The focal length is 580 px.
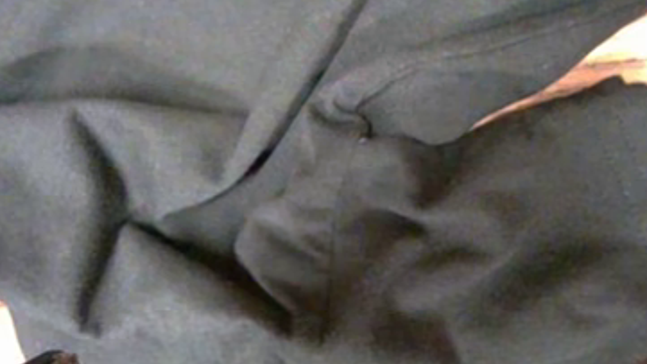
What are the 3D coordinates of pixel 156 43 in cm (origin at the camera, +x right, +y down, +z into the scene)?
(-5.7, -4.8, 20.4)

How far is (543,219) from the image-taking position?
181 millimetres

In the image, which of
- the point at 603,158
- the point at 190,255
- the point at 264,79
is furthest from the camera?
the point at 190,255

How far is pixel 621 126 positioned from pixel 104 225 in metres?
0.177

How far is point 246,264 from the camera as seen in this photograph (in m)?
0.214

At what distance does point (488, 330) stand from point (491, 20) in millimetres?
103

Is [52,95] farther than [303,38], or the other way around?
[52,95]

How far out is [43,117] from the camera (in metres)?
0.212

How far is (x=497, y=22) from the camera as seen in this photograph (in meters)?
0.168

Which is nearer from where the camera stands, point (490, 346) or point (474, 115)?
point (474, 115)

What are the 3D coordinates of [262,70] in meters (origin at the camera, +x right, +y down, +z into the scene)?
(-0.020, -0.037, 0.195)

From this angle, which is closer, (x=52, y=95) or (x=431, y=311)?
(x=431, y=311)

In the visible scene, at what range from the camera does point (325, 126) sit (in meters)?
0.194

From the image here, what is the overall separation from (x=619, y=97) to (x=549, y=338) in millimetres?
82

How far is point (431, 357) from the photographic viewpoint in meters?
0.200

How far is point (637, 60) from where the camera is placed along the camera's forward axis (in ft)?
0.526

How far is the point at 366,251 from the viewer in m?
0.201

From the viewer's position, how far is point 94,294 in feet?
0.710

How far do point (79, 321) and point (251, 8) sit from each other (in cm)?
12.5

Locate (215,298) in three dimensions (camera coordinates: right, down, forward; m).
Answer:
(-0.037, 0.040, 0.205)

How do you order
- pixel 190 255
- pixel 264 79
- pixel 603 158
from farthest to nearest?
1. pixel 190 255
2. pixel 264 79
3. pixel 603 158

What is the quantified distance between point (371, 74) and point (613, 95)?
72mm

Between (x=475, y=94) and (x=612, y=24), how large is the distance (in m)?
0.043
